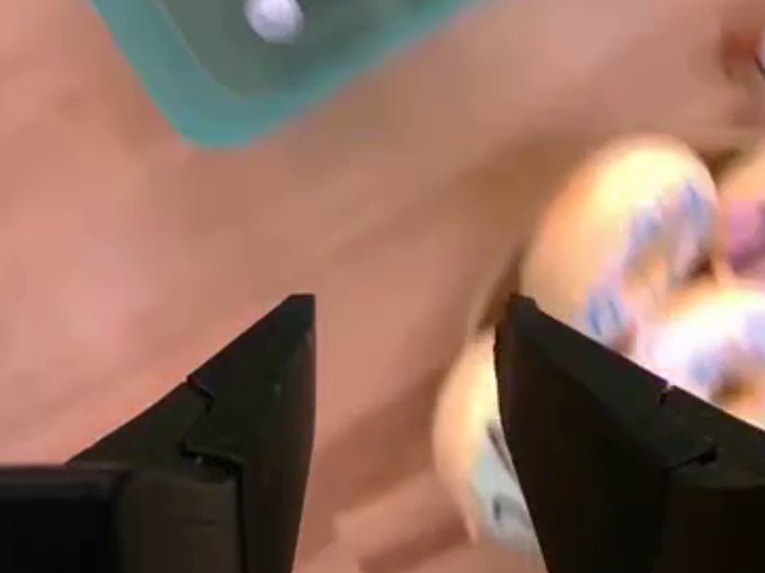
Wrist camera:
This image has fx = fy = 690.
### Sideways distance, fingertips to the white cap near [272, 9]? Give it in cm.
left 3.8cm

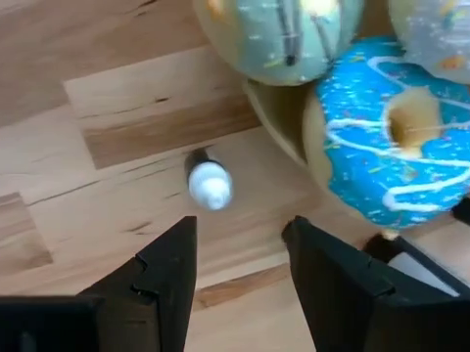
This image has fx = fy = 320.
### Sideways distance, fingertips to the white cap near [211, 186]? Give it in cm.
left 1.3cm

